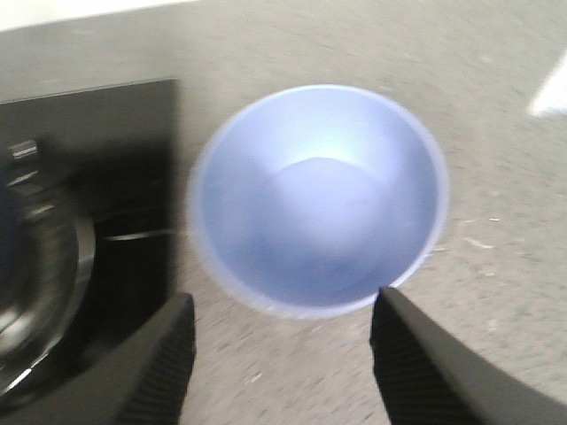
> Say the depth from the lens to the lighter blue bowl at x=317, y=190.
Roughly 324 millimetres.
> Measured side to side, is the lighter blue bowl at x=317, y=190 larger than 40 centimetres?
No.
